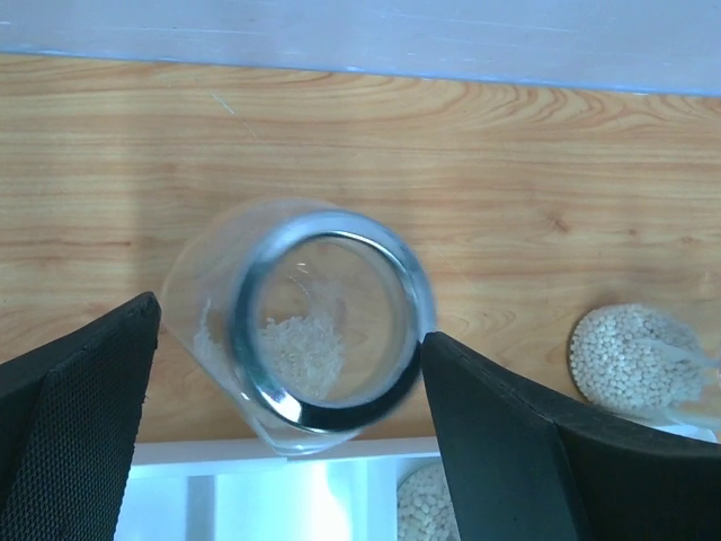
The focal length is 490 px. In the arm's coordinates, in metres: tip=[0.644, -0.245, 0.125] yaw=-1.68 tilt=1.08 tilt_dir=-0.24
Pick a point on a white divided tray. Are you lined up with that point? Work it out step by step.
White divided tray: at (214, 490)
Spot straight below the gripper: (245, 348)
Offset right in the image ≈ -0.012 m
Offset up in the image ≈ -0.068 m
Image right, in the arm's axes = (cos(yaw), sin(yaw)) = (cos(-1.68), sin(-1.68)) = (-0.109, -0.994)
Image up, in the arm's axes = (-sin(yaw), cos(yaw)) = (0.994, -0.109)
Move = offset right · image right + offset up · image up = -0.012 · (-0.109, -0.994) + (-0.068) · (0.994, -0.109) = (-0.066, 0.019) m
Target = tip + move = (0.644, -0.245) + (-0.066, 0.019) = (0.578, -0.226) m
Distance to move = √((-0.066)² + 0.019²) = 0.069 m
Lined up (within 0.02 m)? 0.069 ≥ 0.02, so no
